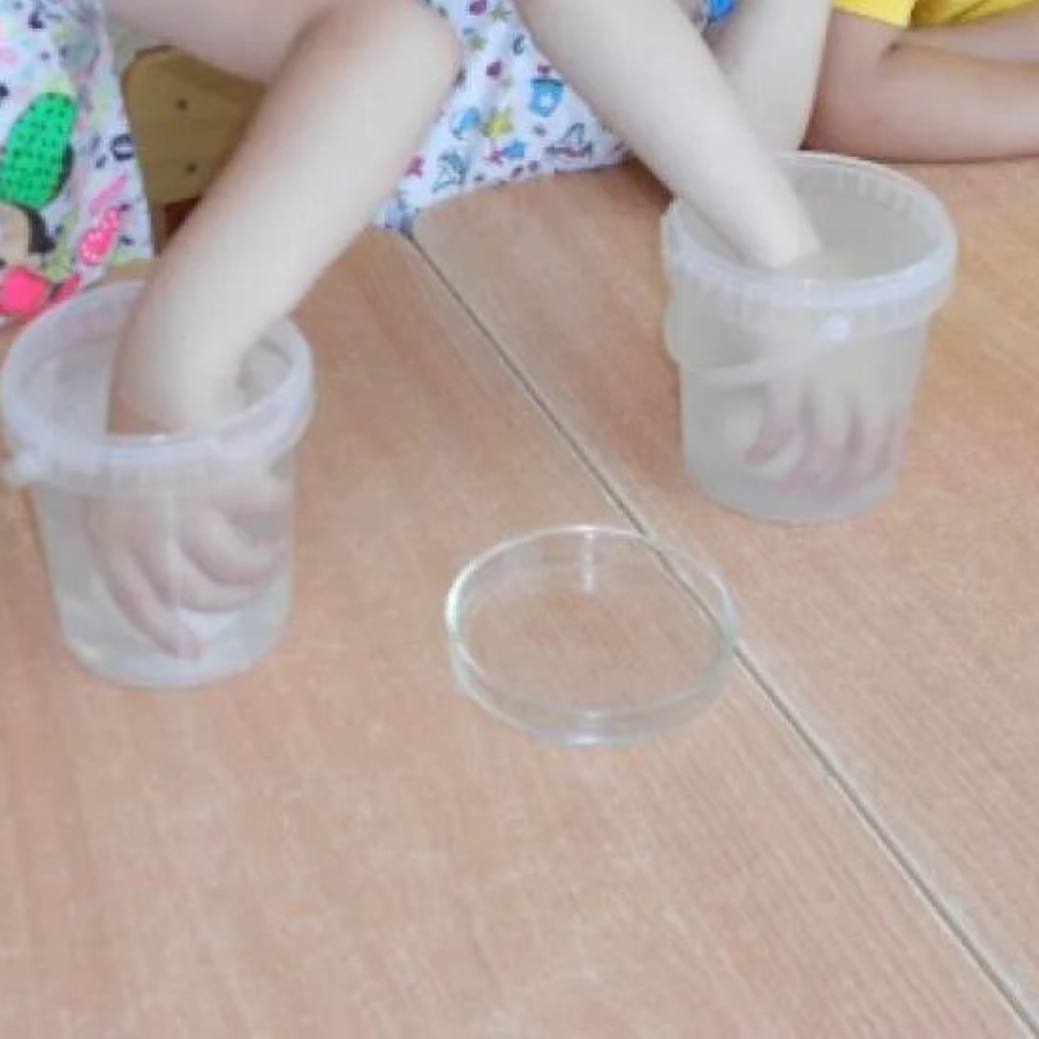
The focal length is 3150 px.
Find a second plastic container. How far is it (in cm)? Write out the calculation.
Position in the image: (151, 494)
Edge pixels: (82, 296), (219, 677)
Apparent size = √((219 - 82)² + (677 - 296)²) = 405 px
Real size ≈ 14.5 cm
Distance = focal length × real size / apparent size = 3150 × 14.5 / 405 = 112.8 cm
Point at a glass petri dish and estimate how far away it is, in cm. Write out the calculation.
Position in the image: (591, 634)
Edge pixels: (445, 625), (738, 643)
Apparent size = √((738 - 445)² + (643 - 625)²) = 294 px
Real size ≈ 10.6 cm
Distance = focal length × real size / apparent size = 3150 × 10.6 / 294 = 113.6 cm
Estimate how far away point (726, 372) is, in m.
1.210
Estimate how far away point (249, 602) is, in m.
1.146
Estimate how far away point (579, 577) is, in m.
1.183
